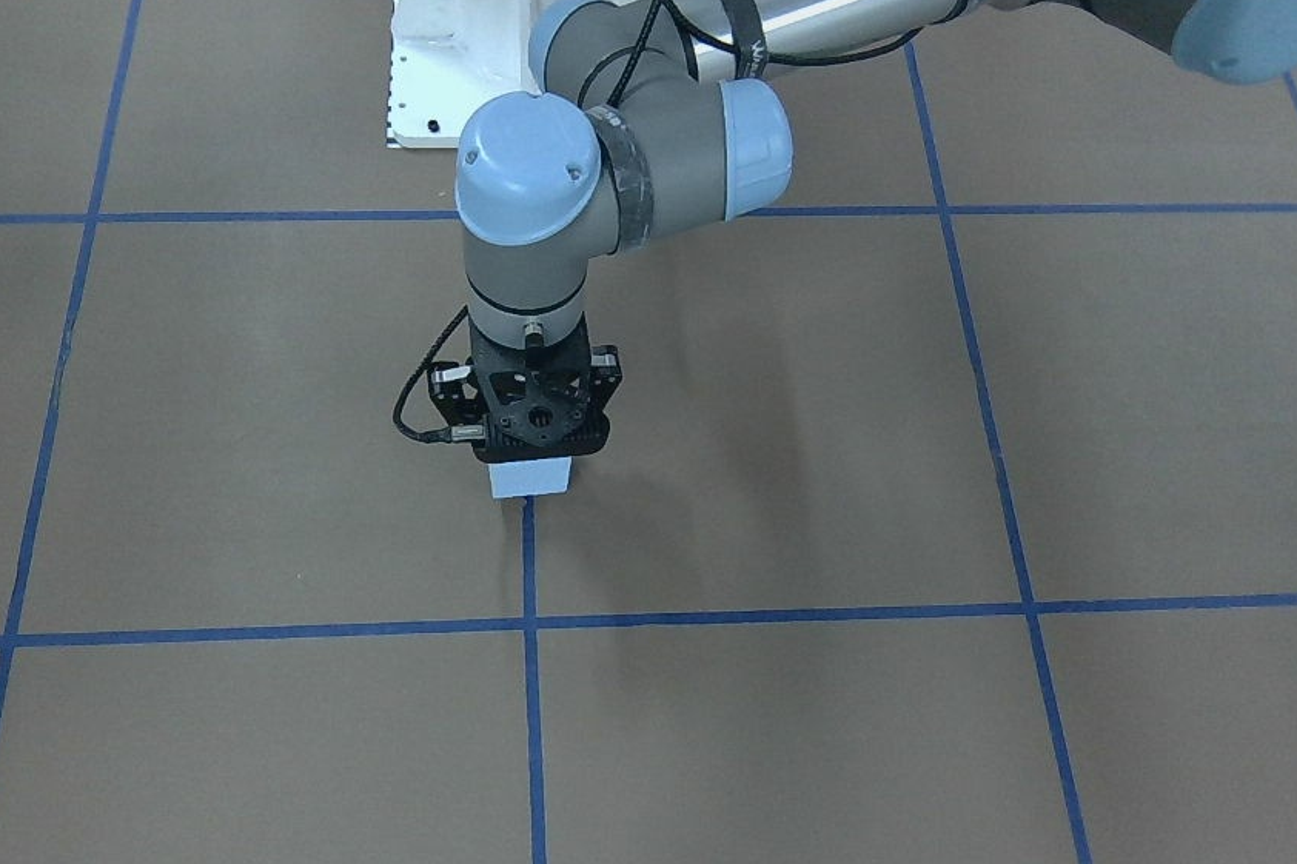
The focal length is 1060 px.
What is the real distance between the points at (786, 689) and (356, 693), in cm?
32.9
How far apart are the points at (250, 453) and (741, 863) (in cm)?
50.8
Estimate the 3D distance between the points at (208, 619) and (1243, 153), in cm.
107.7
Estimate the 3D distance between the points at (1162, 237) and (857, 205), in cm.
29.4
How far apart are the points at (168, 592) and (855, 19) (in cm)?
65.5
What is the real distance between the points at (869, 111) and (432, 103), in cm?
43.5
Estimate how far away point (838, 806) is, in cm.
78.7
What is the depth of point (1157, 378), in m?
0.961
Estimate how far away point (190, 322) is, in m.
0.930
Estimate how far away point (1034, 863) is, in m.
0.776
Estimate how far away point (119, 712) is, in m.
0.792
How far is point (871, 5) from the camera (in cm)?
71.1
